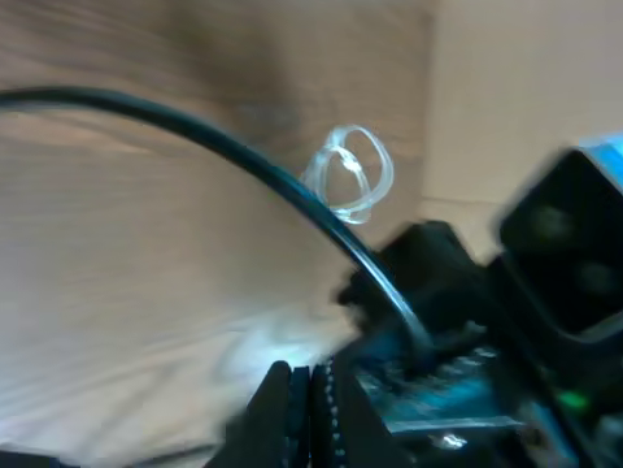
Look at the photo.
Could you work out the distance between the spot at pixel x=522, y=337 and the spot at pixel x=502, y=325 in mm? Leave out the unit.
7
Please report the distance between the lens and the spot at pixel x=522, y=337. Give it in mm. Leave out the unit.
138
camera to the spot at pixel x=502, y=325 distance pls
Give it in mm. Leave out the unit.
138
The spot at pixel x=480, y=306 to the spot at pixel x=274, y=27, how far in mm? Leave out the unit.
378
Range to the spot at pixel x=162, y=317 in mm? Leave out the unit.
351
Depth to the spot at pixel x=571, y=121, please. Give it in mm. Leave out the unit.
710
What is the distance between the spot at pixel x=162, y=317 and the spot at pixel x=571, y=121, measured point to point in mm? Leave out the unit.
719
